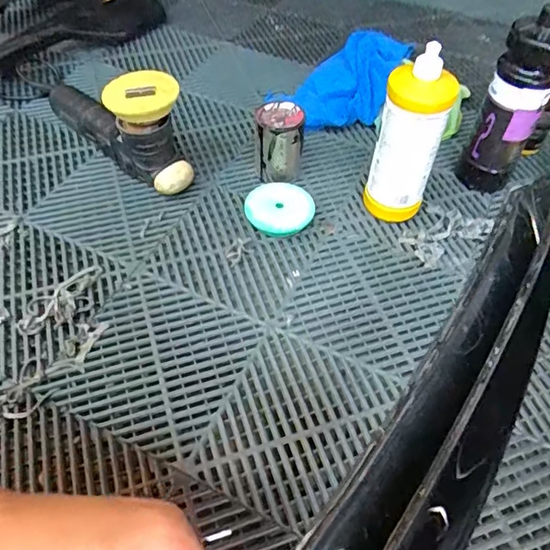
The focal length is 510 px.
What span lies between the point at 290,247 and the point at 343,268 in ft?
0.268

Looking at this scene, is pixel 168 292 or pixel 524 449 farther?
pixel 168 292

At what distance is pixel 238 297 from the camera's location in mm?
663

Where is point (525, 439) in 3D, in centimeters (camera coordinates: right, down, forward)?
(26.5, 17.4, 54.1)

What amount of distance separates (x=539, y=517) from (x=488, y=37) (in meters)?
1.052

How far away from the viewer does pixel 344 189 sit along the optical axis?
78.5 cm

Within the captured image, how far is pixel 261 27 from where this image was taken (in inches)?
44.05

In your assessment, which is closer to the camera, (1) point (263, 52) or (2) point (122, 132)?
(2) point (122, 132)

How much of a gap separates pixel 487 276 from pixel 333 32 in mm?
992

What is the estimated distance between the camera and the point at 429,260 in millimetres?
691

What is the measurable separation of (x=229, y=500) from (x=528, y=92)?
61.4 cm

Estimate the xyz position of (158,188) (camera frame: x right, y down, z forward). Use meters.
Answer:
(-0.169, -0.125, 0.736)

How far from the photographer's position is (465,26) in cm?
118.9

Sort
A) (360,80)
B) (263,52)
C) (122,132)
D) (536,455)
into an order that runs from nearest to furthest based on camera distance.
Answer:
(536,455) → (122,132) → (360,80) → (263,52)

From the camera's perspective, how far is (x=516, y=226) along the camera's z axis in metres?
0.356

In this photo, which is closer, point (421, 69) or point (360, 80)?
point (421, 69)

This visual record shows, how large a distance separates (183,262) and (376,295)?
26.2 cm

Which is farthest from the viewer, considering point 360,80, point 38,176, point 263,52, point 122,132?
point 263,52

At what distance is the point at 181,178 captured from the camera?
73.0cm

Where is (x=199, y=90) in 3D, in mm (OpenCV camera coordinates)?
(-142, -349, 966)

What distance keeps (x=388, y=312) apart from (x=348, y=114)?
40.1 cm

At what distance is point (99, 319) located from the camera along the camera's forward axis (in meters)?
0.622

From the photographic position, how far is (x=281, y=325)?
0.625 meters
